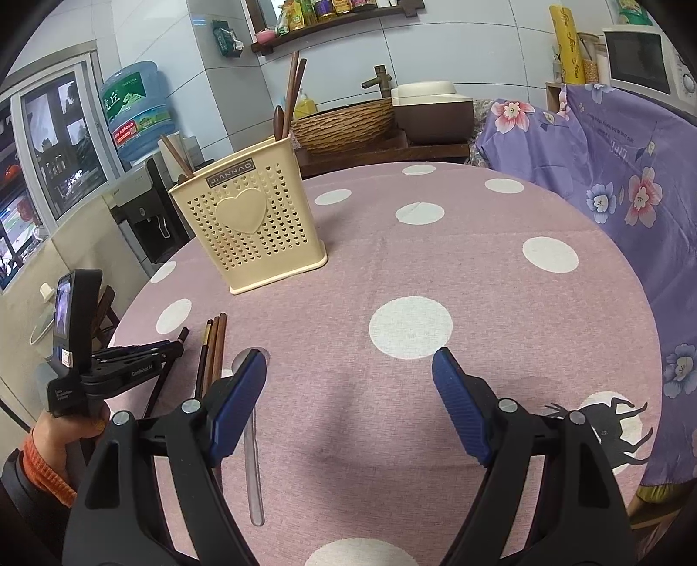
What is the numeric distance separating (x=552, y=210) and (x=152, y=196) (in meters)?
1.076

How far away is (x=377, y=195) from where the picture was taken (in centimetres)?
44.5

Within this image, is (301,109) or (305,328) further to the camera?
(301,109)

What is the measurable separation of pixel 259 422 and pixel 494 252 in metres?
0.281

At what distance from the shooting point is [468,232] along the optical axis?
0.303 meters

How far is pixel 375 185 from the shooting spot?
1.606 feet

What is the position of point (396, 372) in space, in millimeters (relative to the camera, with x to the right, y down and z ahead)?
(35, 68, 190)

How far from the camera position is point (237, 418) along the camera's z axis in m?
0.078

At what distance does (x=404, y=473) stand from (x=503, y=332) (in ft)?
0.430

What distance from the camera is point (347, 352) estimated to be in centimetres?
21.5

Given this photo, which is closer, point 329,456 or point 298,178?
point 329,456

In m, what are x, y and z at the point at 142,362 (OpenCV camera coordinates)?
(-0.169, 0.066, 0.162)

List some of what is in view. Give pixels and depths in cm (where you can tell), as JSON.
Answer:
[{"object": "spoon", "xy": [253, 457], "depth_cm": 15.6}, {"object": "purple floral cloth", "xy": [610, 174]}, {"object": "round table", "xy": [479, 283], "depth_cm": 23.6}]

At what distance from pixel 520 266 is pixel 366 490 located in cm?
24.6

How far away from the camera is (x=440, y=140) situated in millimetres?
640

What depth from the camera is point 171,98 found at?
703mm

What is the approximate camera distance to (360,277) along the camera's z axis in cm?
28.5

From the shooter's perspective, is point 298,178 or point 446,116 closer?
point 298,178
